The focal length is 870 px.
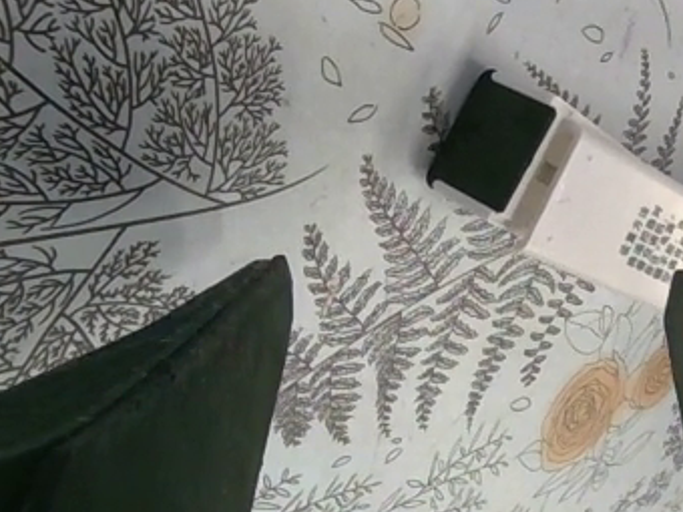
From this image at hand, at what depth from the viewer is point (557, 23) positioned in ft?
0.624

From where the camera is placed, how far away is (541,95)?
198 mm

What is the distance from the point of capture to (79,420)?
8.9 centimetres

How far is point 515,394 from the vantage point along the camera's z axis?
0.807 ft

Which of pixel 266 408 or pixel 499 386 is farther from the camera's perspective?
pixel 499 386

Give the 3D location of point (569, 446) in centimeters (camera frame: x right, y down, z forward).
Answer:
(7.4, 6.2, 27.7)

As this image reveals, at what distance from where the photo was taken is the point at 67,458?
77 millimetres

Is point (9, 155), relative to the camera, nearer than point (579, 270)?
Yes

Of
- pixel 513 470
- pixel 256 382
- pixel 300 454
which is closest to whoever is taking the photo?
pixel 256 382

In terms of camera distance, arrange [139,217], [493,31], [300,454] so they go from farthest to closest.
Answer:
[300,454]
[493,31]
[139,217]

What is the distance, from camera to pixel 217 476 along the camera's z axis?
0.115 meters

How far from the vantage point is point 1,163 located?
13.8 centimetres

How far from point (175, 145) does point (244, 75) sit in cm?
1.7

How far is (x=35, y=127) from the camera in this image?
138 mm

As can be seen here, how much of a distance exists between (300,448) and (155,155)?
3.26 inches

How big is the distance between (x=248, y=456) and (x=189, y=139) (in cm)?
5.5

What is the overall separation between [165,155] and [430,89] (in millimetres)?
57

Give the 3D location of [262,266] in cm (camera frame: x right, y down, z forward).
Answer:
(-1.3, 0.1, 15.0)

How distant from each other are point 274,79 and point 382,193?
0.038m

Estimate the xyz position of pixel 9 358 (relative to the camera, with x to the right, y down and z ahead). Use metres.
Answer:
(-0.053, 0.016, 0.153)

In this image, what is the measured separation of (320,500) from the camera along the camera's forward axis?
21.5cm

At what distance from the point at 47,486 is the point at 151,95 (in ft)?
0.278

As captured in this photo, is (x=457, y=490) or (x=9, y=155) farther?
(x=457, y=490)
